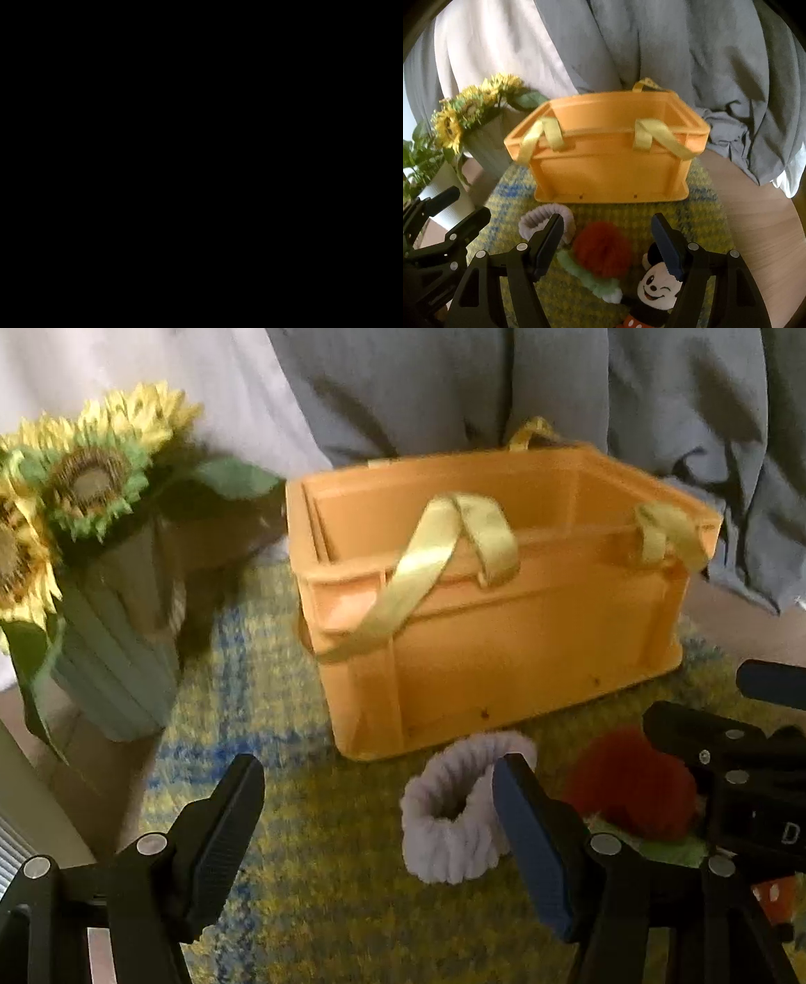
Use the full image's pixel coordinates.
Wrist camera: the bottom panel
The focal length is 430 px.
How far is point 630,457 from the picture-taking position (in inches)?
17.70

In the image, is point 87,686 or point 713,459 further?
point 713,459

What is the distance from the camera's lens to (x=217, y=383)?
11.77 inches

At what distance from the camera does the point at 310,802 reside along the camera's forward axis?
0.25 m

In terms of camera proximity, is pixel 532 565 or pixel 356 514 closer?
pixel 532 565

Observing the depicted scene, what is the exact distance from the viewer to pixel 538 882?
0.254 feet

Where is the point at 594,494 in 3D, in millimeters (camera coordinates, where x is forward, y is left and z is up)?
(350, -179, 148)

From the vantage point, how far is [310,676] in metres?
0.34

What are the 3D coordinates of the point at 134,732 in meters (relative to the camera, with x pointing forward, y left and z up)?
(0.297, 0.220, -0.064)

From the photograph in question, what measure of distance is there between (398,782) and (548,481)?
0.30 metres

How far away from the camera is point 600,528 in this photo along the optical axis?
20.6 centimetres

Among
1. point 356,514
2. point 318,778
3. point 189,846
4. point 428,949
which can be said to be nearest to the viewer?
point 189,846

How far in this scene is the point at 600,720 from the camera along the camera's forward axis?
28.3 centimetres

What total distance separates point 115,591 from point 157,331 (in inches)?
9.07

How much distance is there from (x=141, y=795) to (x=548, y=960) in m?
0.28

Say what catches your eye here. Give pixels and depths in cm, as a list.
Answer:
- ribbed vase (119,664): 25.4 cm
- lilac scrunchie (464,814): 18.6 cm
- yellow-blue woven mat (313,908): 19.6 cm

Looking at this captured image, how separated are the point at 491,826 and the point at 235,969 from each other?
0.15m

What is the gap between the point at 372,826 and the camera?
0.23 metres
